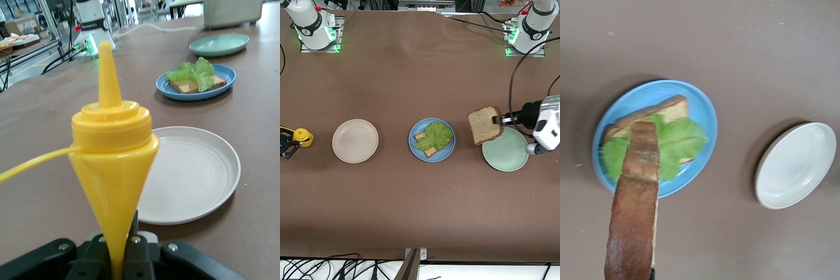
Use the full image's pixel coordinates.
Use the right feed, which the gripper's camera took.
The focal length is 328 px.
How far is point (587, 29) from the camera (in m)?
0.395
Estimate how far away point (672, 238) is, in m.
0.649
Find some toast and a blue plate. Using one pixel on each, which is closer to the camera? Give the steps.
Toast: pixel (635, 214), depth ~ 13.2 cm
Blue plate: pixel (702, 123), depth ~ 52.4 cm
Compare the depths: 13.2 < 52.4
Closer to the camera: toast
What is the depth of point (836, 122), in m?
0.682
